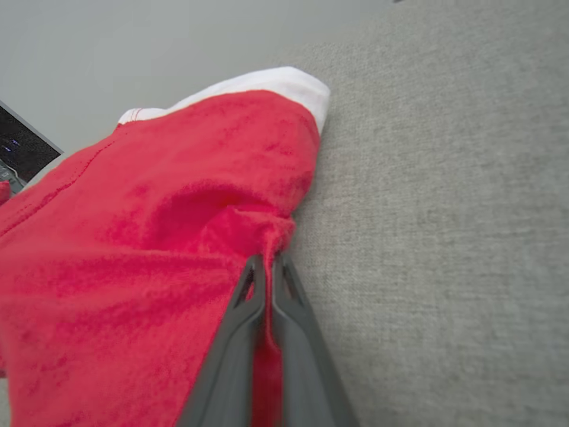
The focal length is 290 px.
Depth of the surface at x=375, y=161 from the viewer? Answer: 0.126 m
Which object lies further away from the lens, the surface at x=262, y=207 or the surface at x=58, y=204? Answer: The surface at x=58, y=204
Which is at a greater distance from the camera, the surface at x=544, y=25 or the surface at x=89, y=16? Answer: The surface at x=89, y=16
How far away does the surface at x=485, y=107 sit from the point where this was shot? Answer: 0.121 m
